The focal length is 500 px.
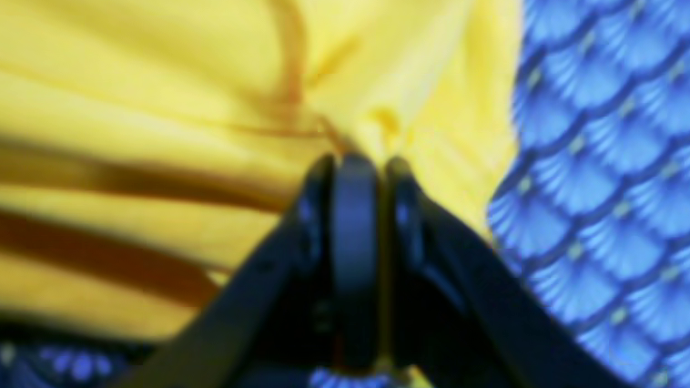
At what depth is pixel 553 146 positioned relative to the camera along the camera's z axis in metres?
0.18

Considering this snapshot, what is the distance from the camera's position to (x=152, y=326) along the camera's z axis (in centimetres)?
14.1

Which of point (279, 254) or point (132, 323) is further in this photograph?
point (132, 323)

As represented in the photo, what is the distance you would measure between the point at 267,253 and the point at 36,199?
83 millimetres

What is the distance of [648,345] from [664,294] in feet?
0.07

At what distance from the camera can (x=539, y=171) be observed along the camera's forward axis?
0.18 metres

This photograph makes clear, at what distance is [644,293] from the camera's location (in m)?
0.17

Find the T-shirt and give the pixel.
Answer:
(66,35)

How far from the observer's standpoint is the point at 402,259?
0.304 feet

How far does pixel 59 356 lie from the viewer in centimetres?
14.8

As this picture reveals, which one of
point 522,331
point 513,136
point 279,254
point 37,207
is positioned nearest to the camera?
point 522,331

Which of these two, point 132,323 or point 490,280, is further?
point 132,323

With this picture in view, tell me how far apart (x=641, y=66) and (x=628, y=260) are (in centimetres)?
7.4

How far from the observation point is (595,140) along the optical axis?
180mm

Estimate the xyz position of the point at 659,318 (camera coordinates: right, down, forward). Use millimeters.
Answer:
(117, 46, 174)

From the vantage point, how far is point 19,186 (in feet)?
0.45

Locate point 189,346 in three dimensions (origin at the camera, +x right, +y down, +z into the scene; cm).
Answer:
(-2.1, 2.1, 6.7)

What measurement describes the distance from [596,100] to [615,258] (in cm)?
5.9
